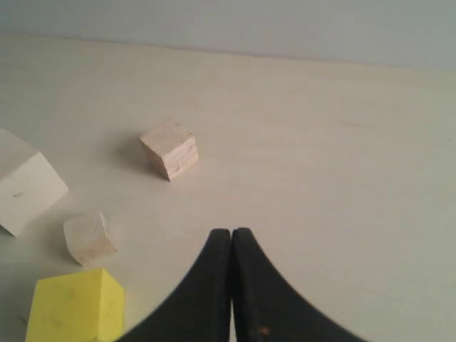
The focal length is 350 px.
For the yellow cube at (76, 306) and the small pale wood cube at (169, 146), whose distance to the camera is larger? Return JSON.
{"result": "small pale wood cube"}
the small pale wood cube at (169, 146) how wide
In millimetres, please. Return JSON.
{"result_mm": 66}
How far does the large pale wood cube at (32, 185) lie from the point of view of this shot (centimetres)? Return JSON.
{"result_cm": 39.5}
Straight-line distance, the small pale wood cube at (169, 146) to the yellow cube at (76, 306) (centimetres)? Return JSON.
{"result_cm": 19.5}
